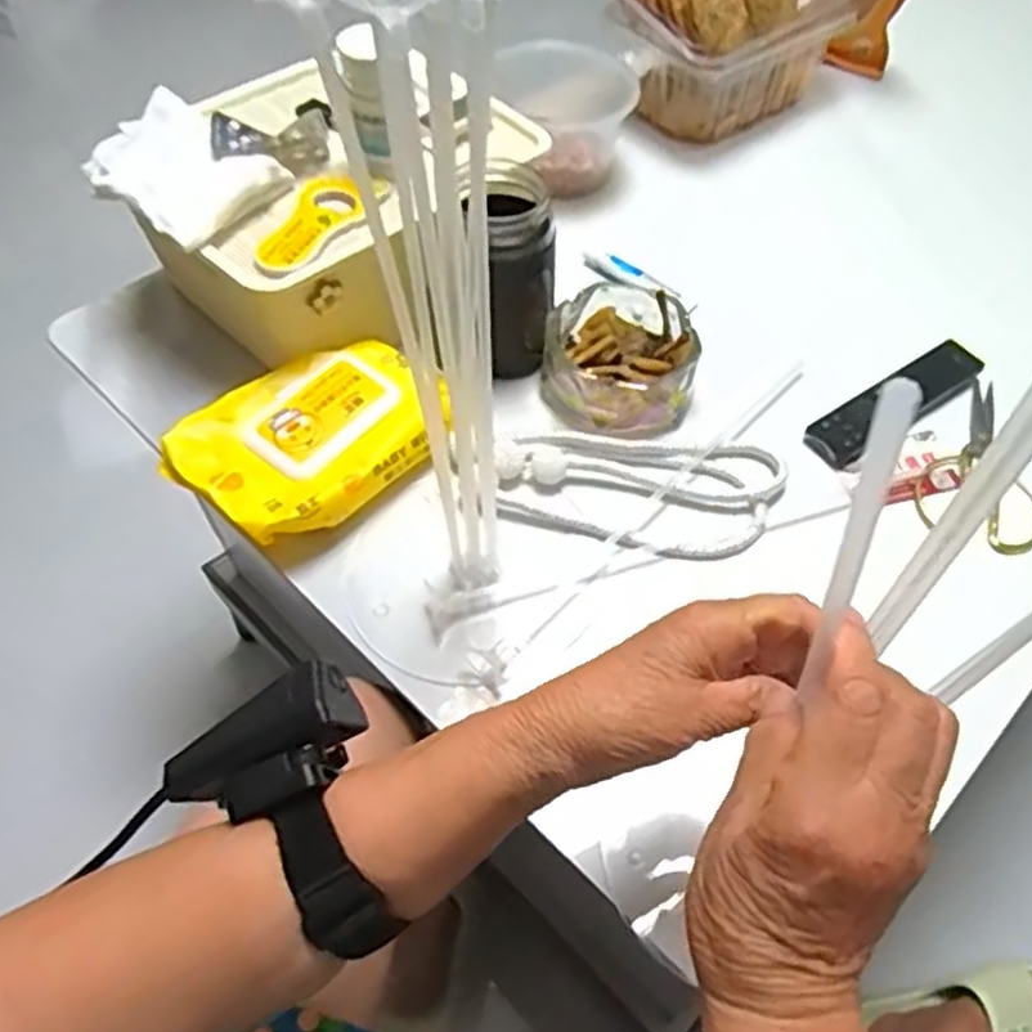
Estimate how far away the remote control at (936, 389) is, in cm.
66.7
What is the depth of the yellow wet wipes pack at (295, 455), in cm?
58.7
